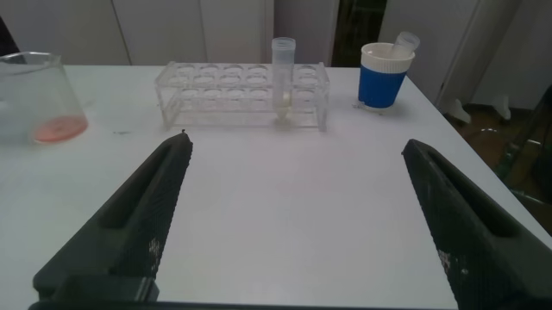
Input: I'm about to grab the cup seen at 384,65. How wide is it?
a) 6 centimeters
b) 9 centimeters
Output: a) 6 centimeters
Input: How long is the cup seen at 384,65 from one end to the other?
a) 10 centimeters
b) 16 centimeters
c) 5 centimeters
d) 7 centimeters
Output: a) 10 centimeters
